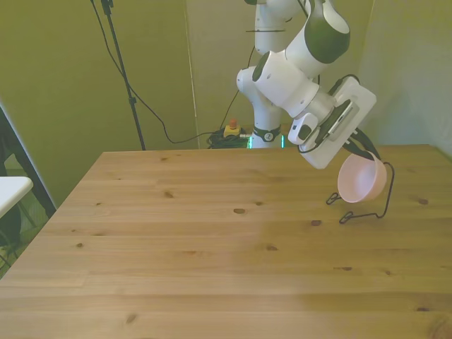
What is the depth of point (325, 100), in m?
0.573
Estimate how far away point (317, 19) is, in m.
0.536
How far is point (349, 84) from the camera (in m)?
0.592
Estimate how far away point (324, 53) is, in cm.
54.8
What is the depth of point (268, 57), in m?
0.564
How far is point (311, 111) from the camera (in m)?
0.574
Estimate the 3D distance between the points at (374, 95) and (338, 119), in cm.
8.9
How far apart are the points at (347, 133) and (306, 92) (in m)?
0.135
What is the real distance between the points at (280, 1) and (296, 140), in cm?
36.2
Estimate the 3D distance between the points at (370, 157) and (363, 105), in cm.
11.7
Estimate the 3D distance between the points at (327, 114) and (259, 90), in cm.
14.9
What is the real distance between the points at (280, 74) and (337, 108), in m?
0.147
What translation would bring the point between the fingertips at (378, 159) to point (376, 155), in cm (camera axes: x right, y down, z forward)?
-1.2, -1.1, -1.4
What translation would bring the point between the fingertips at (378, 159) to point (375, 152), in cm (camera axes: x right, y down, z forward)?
-1.6, -1.7, -1.5
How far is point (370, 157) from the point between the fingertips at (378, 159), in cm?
3.0
